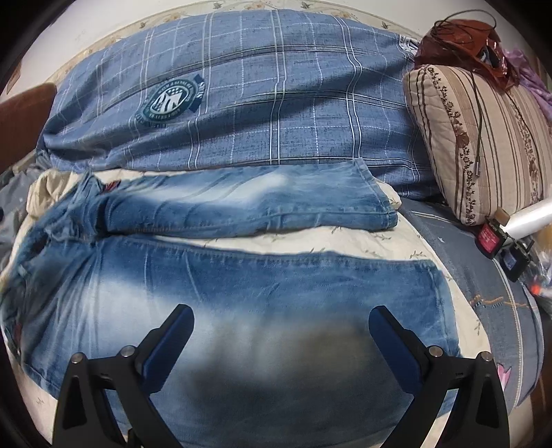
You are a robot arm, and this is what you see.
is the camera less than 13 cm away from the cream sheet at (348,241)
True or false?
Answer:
false
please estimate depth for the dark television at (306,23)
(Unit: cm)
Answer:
not found
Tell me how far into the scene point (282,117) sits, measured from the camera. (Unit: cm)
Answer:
~36.2 cm
